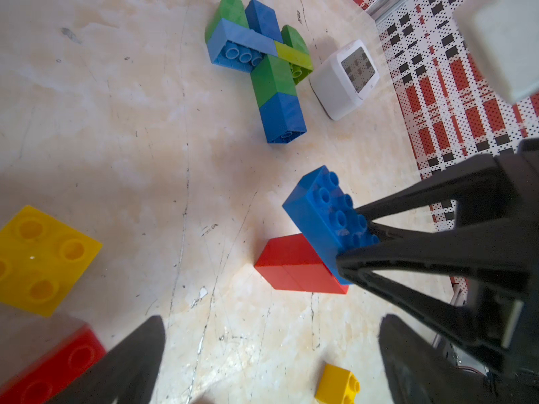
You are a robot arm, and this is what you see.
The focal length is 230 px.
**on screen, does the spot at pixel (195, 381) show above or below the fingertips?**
below

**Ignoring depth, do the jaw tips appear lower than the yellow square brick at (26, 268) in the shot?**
yes

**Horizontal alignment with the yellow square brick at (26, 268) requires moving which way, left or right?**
left

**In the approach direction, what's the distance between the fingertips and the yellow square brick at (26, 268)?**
0.5 cm

